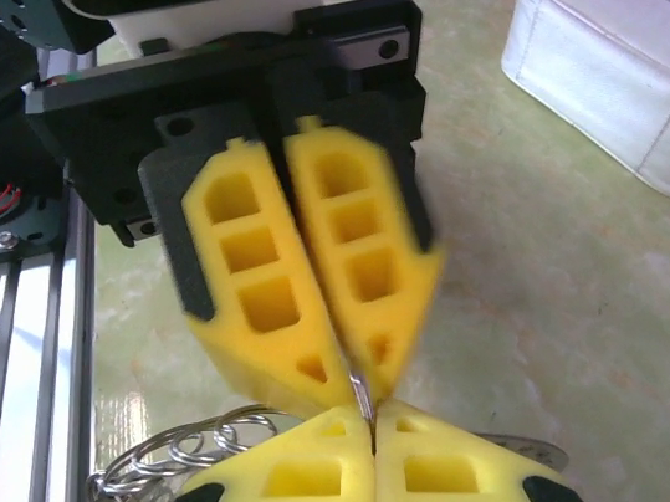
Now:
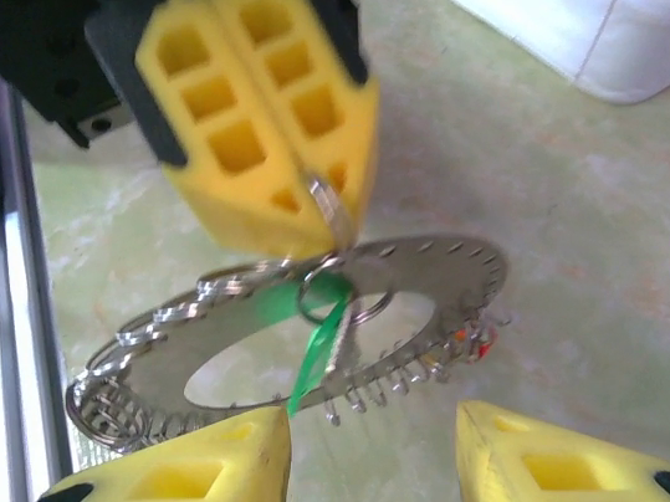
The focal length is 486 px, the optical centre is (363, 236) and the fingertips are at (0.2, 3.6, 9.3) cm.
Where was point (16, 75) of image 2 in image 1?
[79, 180]
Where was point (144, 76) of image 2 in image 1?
[188, 220]
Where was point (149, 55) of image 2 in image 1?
[197, 200]
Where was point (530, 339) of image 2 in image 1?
[571, 451]
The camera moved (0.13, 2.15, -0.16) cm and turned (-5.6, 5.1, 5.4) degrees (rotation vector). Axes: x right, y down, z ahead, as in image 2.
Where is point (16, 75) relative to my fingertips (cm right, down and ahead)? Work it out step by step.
In image 1: (79, 180)
Lens distortion: small
With the camera's turn undone = (79, 180) rotated by (5.6, -5.1, -5.4) degrees = (6, 158)
Parallax in y = 158 − 75 = 83 px
Pixels from centre = 158 − 236 = -78 px
Depth = (focal length × move down − pixels from centre × move ahead) / parallax = (486 × 2.15 − (-78) × (-0.16)) / 83 = (1044.9 − 12.48) / 83 = 1032.42 / 83 = 12.4 cm
Right of the camera ≈ -9.0 cm
Down from the camera ≈ -4.2 cm
Offset = (right, down, depth) − fingertips = (-9.0, -4.2, 12.4) − (0.2, 3.6, 9.3) = (-9.2, -7.8, 3.1) cm
Is that point where the fingertips would close? no
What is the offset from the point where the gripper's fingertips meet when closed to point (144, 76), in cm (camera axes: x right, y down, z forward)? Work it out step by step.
In image 1: (188, 220)
Lens distortion: small
With the camera's turn undone = (188, 220) rotated by (5.6, -5.1, -5.4) degrees = (133, 190)
Parallax in y = 190 − 76 = 114 px
Pixels from centre = 190 − 236 = -46 px
Depth = (focal length × move down − pixels from centre × move ahead) / parallax = (486 × 2.15 − (-46) × (-0.16)) / 114 = (1044.9 − 7.36) / 114 = 1037.54 / 114 = 9.1 cm
Right of the camera = (x − centre x) × depth / focal length = (144 − 363) × 9.1 / 486 = -4.1 cm
Down from the camera = (y − centre y) × depth / focal length = (76 − 236) × 9.1 / 486 = -3.0 cm
Offset = (right, down, depth) − fingertips = (-4.1, -3.0, 9.1) − (0.2, 3.6, 9.3) = (-4.3, -6.6, -0.2) cm
Is that point where the fingertips would close? no
